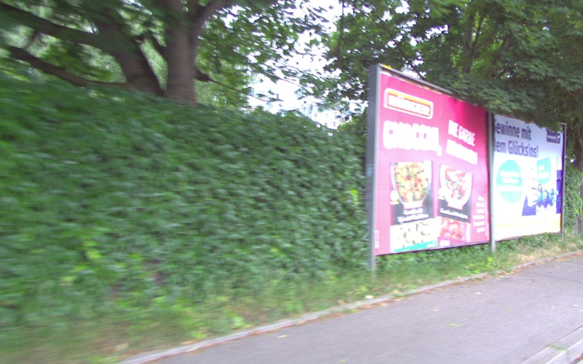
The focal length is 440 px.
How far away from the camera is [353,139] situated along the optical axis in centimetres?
645

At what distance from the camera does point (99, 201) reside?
3.89 m

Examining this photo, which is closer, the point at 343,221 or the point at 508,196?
the point at 343,221

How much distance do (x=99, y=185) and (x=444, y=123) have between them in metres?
5.75

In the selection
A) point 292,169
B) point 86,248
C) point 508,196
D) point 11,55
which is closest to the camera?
point 86,248

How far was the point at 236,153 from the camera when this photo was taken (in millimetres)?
4999

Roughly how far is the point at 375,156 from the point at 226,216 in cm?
250

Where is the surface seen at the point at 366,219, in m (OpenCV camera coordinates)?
(1.07, 0.51, 6.24)

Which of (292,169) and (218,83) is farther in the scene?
(218,83)

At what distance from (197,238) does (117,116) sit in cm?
139

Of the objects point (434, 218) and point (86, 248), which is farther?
point (434, 218)

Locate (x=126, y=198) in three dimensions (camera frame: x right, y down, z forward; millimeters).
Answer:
(-1534, 148, 4112)

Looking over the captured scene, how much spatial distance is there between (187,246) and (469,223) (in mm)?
5702

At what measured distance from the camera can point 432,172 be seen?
23.9ft

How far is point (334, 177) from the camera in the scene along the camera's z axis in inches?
236

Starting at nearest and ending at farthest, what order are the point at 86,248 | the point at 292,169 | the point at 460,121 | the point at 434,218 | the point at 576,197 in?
the point at 86,248 → the point at 292,169 → the point at 434,218 → the point at 460,121 → the point at 576,197

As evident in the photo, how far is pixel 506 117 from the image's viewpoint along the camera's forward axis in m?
9.20

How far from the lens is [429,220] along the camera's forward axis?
23.6 feet

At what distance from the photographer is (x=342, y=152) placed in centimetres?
609

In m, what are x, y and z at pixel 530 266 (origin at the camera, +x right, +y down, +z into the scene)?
(4.26, 1.44, 7.72)

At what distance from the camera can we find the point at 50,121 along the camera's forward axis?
12.4 feet

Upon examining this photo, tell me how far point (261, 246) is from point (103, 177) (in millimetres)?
1780

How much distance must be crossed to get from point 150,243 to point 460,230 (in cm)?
566
